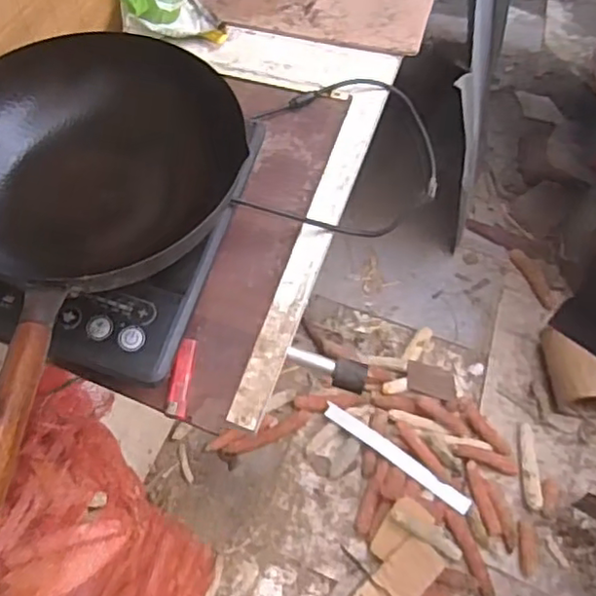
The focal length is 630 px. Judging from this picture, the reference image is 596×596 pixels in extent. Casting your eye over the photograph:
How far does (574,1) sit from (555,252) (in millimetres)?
1270

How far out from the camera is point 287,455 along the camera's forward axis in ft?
4.734

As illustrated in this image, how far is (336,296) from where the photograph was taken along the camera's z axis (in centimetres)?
166.4

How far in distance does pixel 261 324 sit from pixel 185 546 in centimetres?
67.3

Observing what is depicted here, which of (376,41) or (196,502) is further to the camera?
(196,502)

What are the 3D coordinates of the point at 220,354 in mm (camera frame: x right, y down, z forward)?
(-82, 52, 637)

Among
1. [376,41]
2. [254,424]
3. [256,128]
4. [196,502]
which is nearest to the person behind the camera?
[254,424]

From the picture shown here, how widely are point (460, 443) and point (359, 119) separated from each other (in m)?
0.864

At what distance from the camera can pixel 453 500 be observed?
1.409 meters

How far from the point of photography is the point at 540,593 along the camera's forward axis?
1364 mm

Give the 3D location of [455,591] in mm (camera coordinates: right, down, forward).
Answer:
(262, 517, 1331)

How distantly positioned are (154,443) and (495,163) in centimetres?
124.5

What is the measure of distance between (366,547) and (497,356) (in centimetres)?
54.2

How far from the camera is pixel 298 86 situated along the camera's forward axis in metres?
0.838

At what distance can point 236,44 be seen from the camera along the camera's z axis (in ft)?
2.916

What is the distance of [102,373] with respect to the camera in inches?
22.44

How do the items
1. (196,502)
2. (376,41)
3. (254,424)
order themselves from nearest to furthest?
(254,424) < (376,41) < (196,502)

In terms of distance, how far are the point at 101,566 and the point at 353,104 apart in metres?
0.764

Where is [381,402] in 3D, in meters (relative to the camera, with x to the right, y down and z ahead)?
(0.163, 0.215, 1.503)

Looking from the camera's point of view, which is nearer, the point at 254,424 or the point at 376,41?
the point at 254,424

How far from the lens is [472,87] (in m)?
1.360

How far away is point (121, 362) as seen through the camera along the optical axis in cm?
56.5
